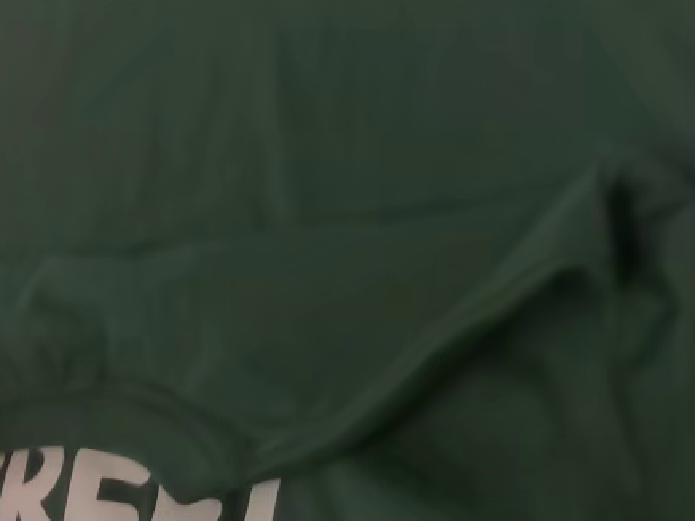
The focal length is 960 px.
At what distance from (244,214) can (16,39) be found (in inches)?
8.21

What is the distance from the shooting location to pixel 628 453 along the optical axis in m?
0.26

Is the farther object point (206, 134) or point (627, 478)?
point (206, 134)

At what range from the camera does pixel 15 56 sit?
0.51 meters

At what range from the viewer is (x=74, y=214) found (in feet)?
1.43

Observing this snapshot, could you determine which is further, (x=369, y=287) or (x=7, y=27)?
(x=7, y=27)

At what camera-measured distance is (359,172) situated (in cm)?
35.6

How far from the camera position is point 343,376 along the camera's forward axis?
1.069 feet

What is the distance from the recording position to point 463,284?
0.32 m

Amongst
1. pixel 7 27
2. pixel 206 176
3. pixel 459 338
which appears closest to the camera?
pixel 459 338

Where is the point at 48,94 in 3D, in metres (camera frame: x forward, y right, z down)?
(0.479, -0.143, -0.079)

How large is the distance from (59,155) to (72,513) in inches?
6.80

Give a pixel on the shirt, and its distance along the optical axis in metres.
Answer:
(396, 214), 0.340 metres

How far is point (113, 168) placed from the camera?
1.415ft

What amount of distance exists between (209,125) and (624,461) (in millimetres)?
227

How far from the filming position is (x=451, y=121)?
13.49 inches

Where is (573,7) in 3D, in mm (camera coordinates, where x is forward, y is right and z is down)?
(334, 77, -86)
